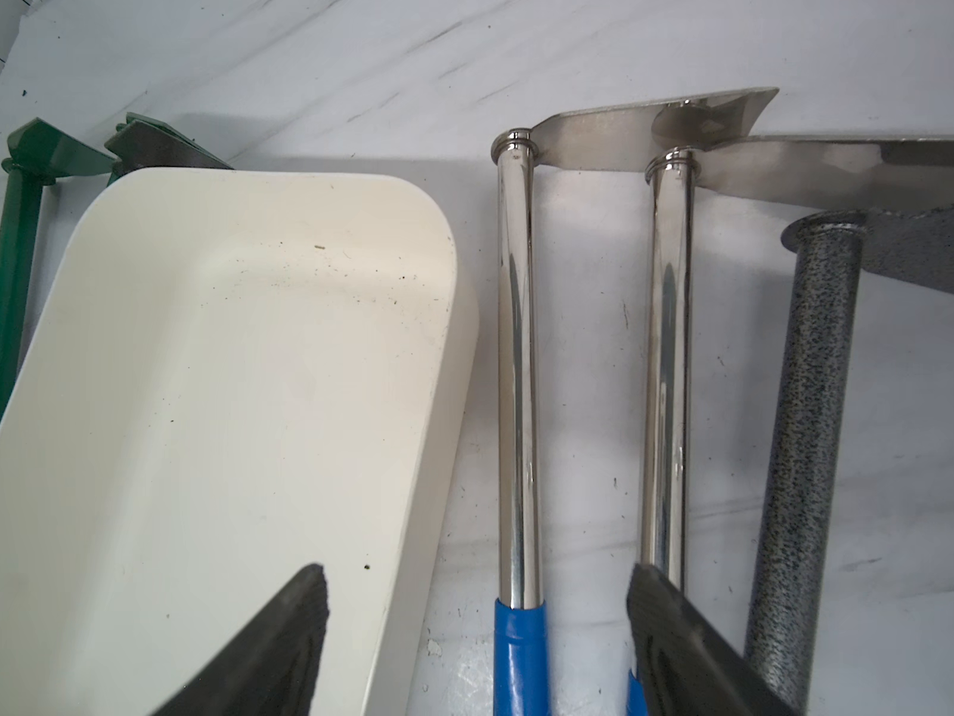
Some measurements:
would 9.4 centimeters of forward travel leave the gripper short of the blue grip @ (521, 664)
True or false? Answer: False
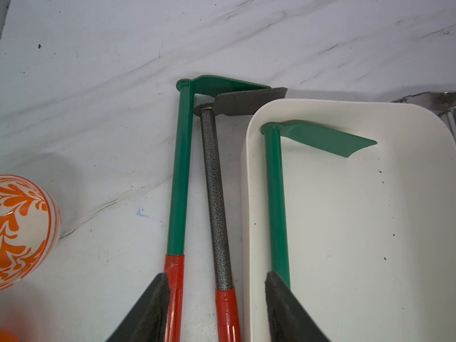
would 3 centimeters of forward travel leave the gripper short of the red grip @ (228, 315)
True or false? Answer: True
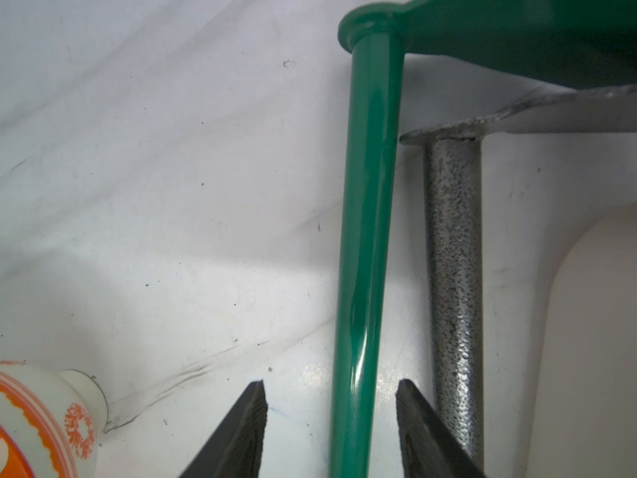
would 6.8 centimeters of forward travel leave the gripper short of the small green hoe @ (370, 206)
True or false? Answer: False
